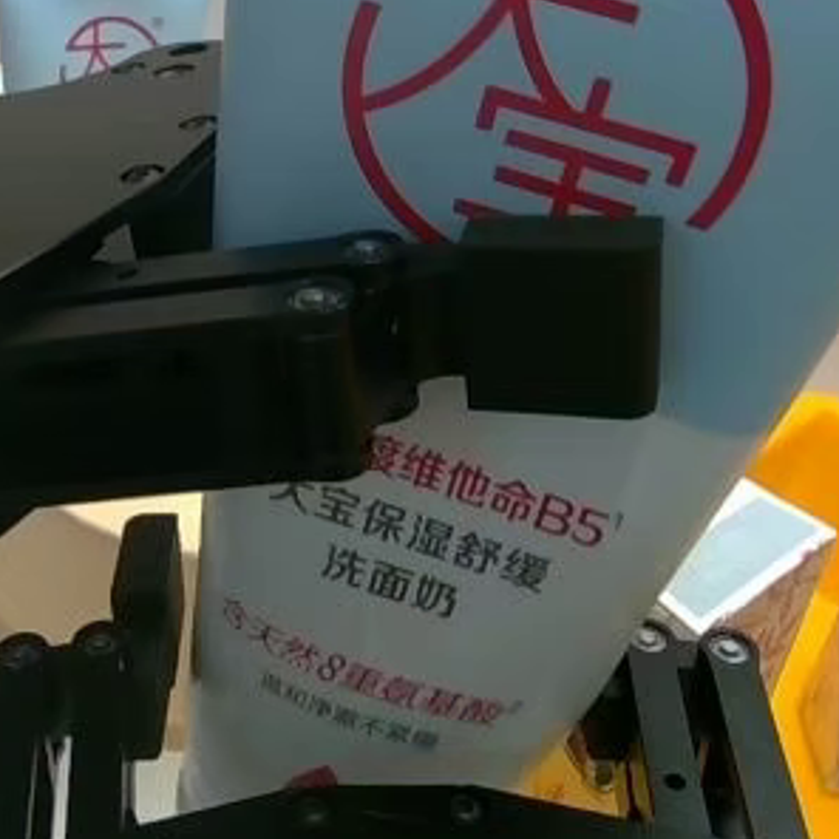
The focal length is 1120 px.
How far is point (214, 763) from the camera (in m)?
0.151
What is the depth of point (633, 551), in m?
0.118
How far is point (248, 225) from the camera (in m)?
0.111
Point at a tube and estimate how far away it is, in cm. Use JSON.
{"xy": [75, 15], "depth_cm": 35.6}
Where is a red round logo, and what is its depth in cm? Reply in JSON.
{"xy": [528, 86], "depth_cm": 9.3}
